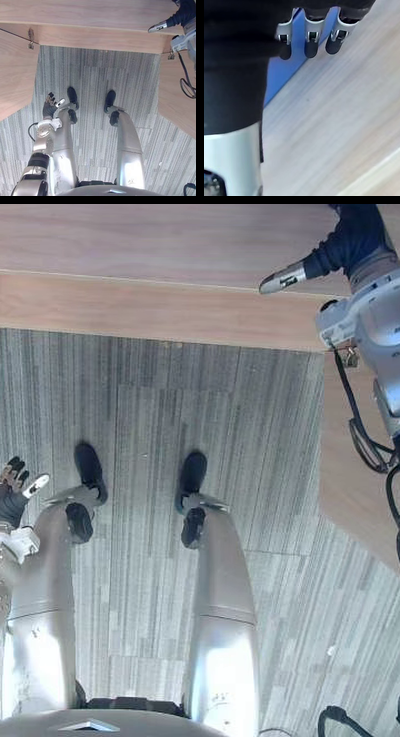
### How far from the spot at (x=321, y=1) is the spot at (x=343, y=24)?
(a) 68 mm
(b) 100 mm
a

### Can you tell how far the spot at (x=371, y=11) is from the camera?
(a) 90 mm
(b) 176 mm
b

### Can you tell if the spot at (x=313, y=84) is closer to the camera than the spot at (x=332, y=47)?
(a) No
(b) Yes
a

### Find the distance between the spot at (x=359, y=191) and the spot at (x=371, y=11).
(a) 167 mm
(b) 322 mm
a

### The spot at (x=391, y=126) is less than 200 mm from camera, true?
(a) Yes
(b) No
a

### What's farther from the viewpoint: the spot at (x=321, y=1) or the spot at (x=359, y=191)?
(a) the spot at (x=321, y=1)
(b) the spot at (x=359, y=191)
b

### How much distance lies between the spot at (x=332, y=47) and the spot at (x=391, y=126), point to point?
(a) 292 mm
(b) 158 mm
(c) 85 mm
c

